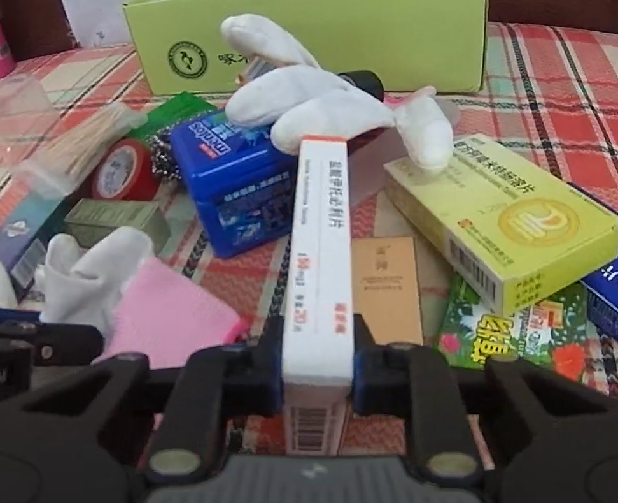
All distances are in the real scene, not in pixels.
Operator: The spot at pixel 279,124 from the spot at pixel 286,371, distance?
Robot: 133 millimeters
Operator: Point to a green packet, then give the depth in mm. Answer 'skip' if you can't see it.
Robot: 509,328, 177 millimeters
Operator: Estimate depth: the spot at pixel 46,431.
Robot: 59 millimeters
